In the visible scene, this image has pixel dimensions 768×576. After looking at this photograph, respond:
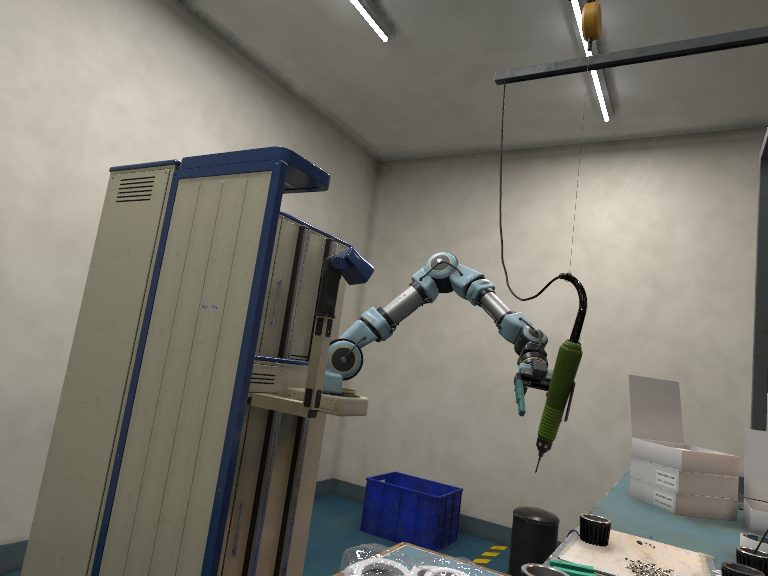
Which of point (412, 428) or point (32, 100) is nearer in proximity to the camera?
point (32, 100)

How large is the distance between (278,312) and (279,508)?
0.590 m

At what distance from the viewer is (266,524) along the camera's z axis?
1.519 metres

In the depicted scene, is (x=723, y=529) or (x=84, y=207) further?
(x=84, y=207)

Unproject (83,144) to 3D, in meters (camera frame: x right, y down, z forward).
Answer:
(-1.360, -0.650, 2.368)

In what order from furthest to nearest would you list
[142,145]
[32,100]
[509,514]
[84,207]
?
[509,514], [142,145], [84,207], [32,100]

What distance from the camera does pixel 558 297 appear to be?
141.69 inches

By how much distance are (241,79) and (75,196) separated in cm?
129.0

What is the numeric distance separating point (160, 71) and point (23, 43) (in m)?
0.647

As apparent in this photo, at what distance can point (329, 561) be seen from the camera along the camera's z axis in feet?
9.095

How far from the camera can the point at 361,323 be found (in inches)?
59.07

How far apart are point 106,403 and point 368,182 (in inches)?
138.40

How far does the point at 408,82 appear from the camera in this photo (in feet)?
10.656

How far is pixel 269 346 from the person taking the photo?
4.916 feet

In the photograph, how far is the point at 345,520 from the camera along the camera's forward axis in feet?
11.547

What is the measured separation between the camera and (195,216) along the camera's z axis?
1.133 meters

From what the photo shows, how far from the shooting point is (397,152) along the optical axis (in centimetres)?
432.9

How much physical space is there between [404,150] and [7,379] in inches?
122.52

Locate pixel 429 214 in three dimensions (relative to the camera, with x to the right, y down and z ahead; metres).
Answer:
(0.368, -0.594, 4.228)

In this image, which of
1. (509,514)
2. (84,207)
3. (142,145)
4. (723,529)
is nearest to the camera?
(723,529)

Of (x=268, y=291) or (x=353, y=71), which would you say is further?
(x=353, y=71)

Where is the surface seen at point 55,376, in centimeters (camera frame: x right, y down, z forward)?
(-144.9, 39.0, 230.8)

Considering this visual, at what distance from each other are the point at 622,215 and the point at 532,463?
1.758 metres
